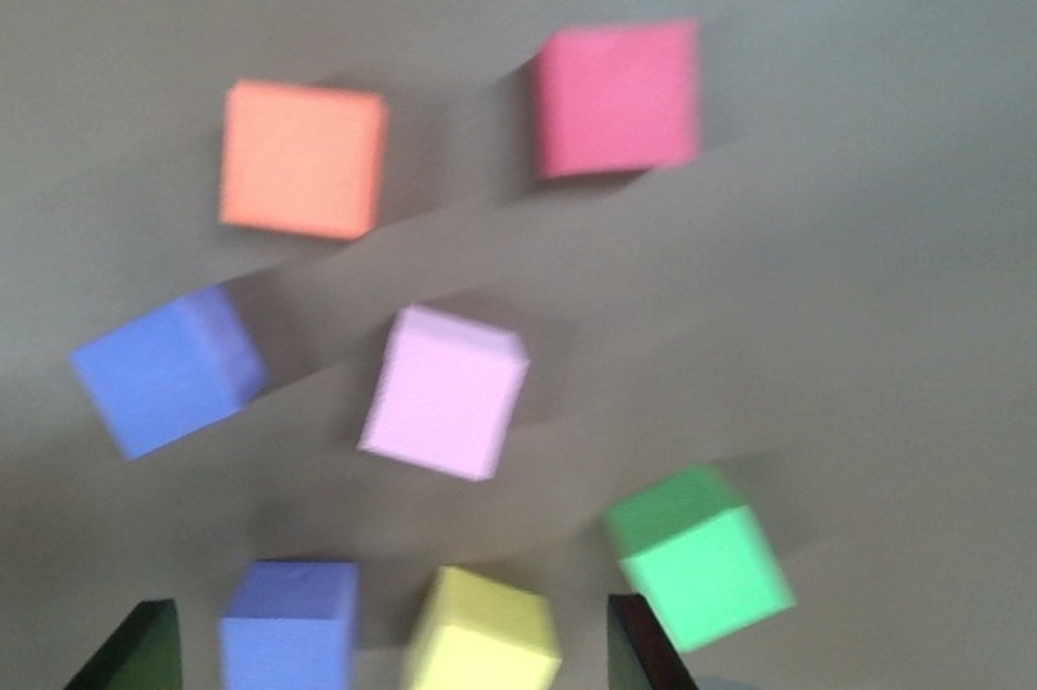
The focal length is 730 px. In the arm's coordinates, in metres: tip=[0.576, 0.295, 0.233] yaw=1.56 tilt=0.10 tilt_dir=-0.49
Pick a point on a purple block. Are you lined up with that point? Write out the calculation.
Purple block: at (450, 379)
Where the gripper would land: (430, 399)
Offset right in the image ≈ 0.009 m
Offset up in the image ≈ 0.009 m
Image right, in the arm's axes = (cos(yaw), sin(yaw)) = (cos(1.56), sin(1.56)) = (0.011, 1.000)
Image up, in the arm's axes = (-sin(yaw), cos(yaw)) = (-1.000, 0.011)
Move = offset right × image right + offset up × image up = 0.009 × (0.011, 1.000) + 0.009 × (-1.000, 0.011) = (-0.009, 0.009) m
New position = tip + move = (0.576, 0.295) + (-0.009, 0.009) = (0.567, 0.304) m
Distance to move = √((-0.009)² + 0.009²) = 0.013 m
Lined up (within 0.02 m)? 0.013 < 0.02, so yes
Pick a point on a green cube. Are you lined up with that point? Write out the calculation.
Green cube: at (692, 548)
Where the gripper would land: (430, 399)
Offset right in the image ≈ 0.126 m
Offset up in the image ≈ -0.078 m
Image right, in the arm's axes = (cos(yaw), sin(yaw)) = (cos(1.56), sin(1.56)) = (0.011, 1.000)
Image up, in the arm's axes = (-sin(yaw), cos(yaw)) = (-1.000, 0.011)
Move = offset right × image right + offset up × image up = 0.126 × (0.011, 1.000) + (-0.078) × (-1.000, 0.011) = (0.079, 0.125) m
New position = tip + move = (0.576, 0.295) + (0.079, 0.125) = (0.655, 0.420) m
Distance to move = √(0.079² + 0.125²) = 0.148 m
Lined up (within 0.02 m)? 0.148 ≥ 0.02, so no
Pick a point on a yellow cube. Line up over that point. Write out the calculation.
Yellow cube: at (480, 660)
Where the gripper would land: (430, 399)
Offset right in the image ≈ 0.023 m
Offset up in the image ≈ -0.141 m
Image right, in the arm's axes = (cos(yaw), sin(yaw)) = (cos(1.56), sin(1.56)) = (0.011, 1.000)
Image up, in the arm's axes = (-sin(yaw), cos(yaw)) = (-1.000, 0.011)
Move = offset right × image right + offset up × image up = 0.023 × (0.011, 1.000) + (-0.141) × (-1.000, 0.011) = (0.141, 0.021) m
New position = tip + move = (0.576, 0.295) + (0.141, 0.021) = (0.717, 0.316) m
Distance to move = √(0.141² + 0.021²) = 0.143 m
Already lined up (within 0.02 m)? 0.143 ≥ 0.02, so no
